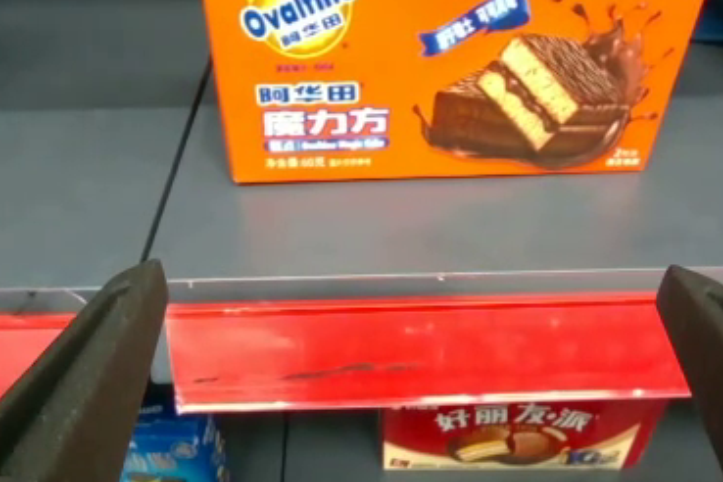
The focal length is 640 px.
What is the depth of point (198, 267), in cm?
24.0
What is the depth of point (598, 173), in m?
0.292
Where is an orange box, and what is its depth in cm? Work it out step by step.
Pixel: (424, 61)
Edge pixels: (216, 66), (678, 66)
Span in pixels = 678 − 216 = 462 px
Real span ≈ 18.3 cm
Depth = focal length × real span / span in pixels = 640 × 18.3 / 462 = 25.4 cm
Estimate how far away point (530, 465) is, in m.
0.642
